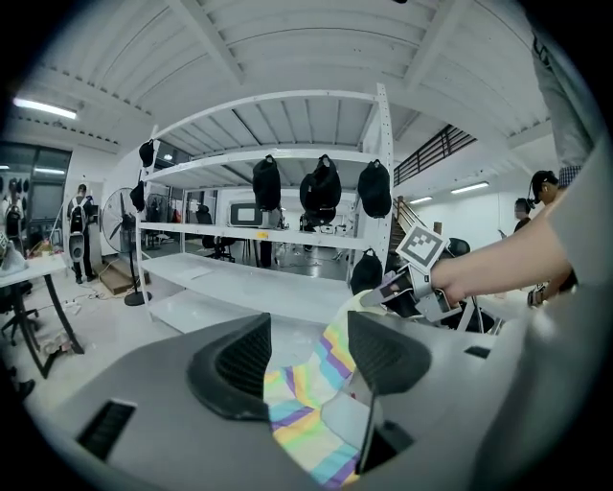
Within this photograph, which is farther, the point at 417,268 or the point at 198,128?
the point at 198,128

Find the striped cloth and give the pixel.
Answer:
(299, 408)

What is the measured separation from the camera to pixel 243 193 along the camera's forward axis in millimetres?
5290

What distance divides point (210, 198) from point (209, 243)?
4.428 metres

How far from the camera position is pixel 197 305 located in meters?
1.237

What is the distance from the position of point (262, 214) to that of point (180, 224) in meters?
0.571

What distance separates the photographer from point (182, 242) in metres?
1.430

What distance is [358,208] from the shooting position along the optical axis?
117.2 centimetres

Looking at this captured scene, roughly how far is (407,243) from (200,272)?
1287 mm

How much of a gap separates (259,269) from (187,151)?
1.589m

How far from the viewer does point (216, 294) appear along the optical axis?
0.785 meters

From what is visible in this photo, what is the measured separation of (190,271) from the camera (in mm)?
953

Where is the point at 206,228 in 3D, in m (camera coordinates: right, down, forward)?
(-0.586, -0.090, 0.743)

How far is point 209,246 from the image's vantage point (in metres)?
2.296

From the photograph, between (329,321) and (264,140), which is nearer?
(329,321)

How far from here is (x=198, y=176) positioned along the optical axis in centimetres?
95.9

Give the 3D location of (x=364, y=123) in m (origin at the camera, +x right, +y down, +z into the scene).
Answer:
(0.410, -0.859, 0.805)

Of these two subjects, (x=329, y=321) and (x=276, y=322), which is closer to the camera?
(x=329, y=321)
